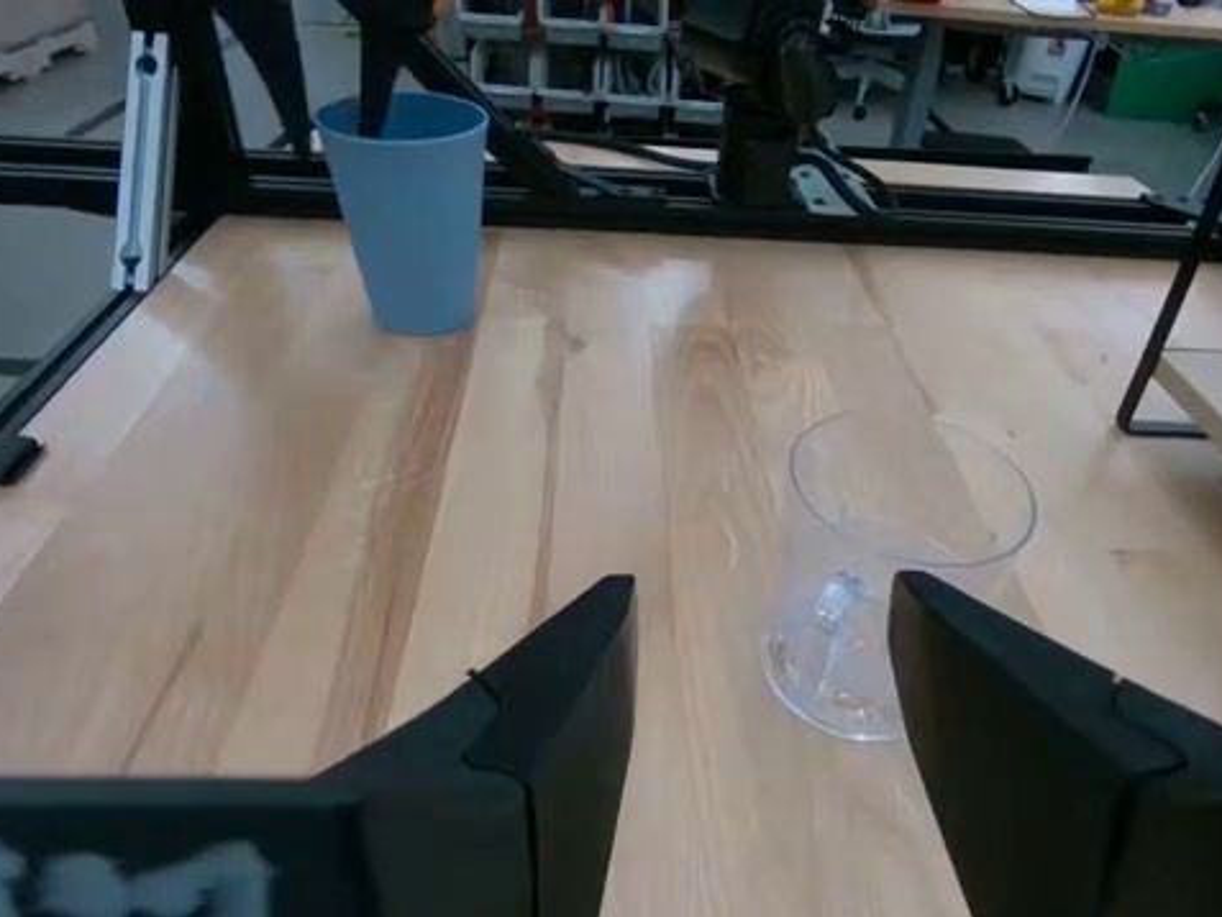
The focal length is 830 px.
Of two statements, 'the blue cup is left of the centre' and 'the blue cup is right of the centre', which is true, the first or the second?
The first.
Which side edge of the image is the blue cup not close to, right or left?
Right.
